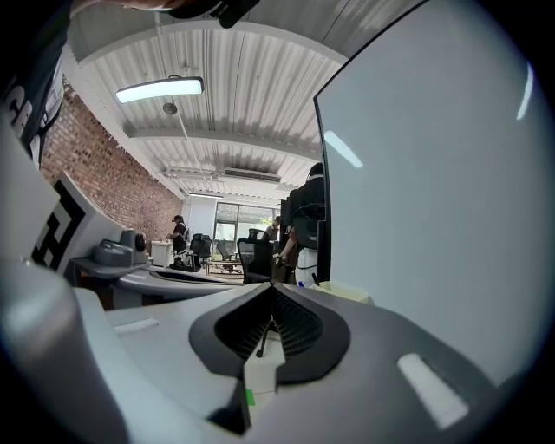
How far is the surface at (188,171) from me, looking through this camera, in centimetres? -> 304.7 cm
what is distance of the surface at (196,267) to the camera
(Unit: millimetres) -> 2315 mm
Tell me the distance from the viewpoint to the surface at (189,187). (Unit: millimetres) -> 3976 mm
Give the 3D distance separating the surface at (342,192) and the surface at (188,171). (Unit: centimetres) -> 393.8 cm
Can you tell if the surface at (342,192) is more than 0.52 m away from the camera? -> No
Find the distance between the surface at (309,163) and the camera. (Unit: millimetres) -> 2807 mm
